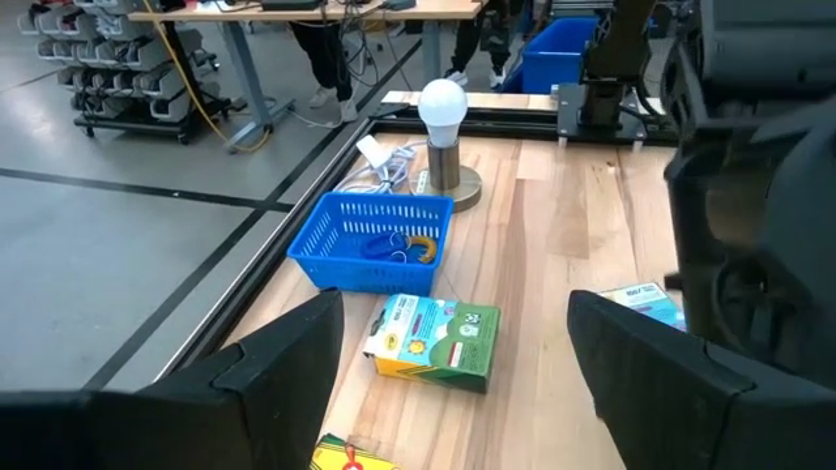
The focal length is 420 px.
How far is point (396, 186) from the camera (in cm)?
57.9
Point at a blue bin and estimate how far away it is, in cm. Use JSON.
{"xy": [353, 216], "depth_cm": 50.3}
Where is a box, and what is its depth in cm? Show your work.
Pixel: (431, 340)
Edge pixels: (372, 330), (492, 350)
Apparent size = √((492 - 372)² + (350 - 330)²) = 122 px
Real size ≈ 10.5 cm
Depth = focal length × real size / apparent size = 420 × 10.5 / 122 = 36.1 cm
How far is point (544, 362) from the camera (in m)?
0.365
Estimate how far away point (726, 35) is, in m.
0.206
